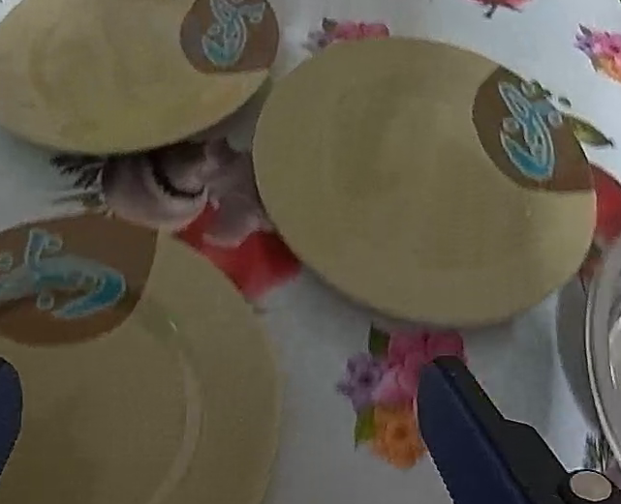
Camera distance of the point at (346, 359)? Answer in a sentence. From the look of it, the point at (346, 359) is 8.4 inches from the camera.
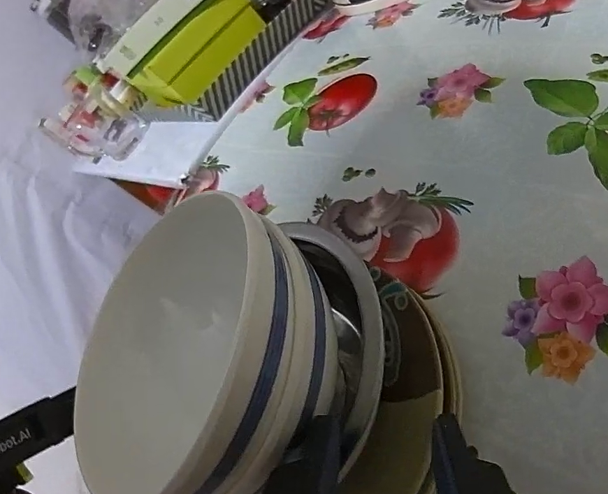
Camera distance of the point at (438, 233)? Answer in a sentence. From the look of it, the point at (438, 233) is 8.5 inches from the camera.
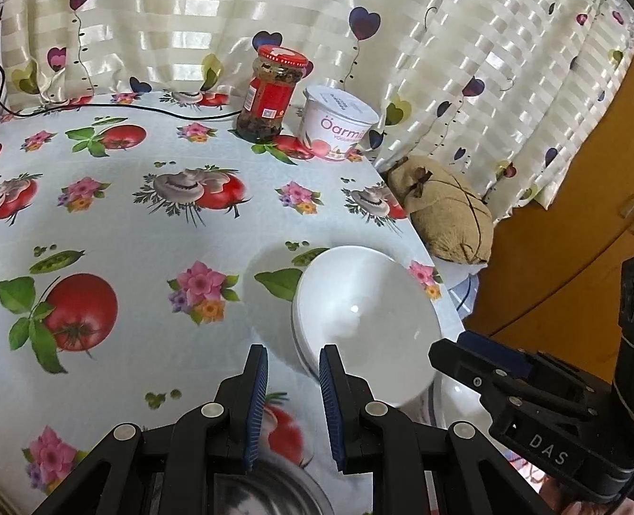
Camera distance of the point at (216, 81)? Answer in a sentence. From the look of it, the point at (216, 81) is 15.7 inches from the camera.
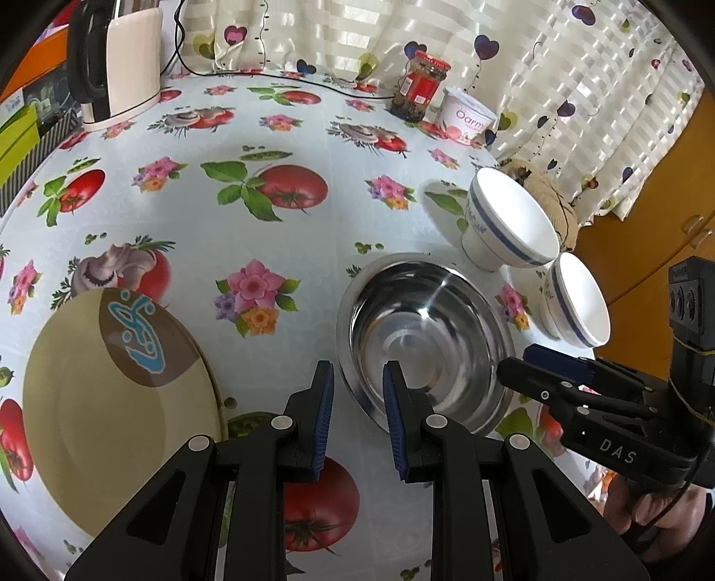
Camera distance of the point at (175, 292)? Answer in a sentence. From the look of it, the point at (175, 292) is 6.2 inches from the camera.
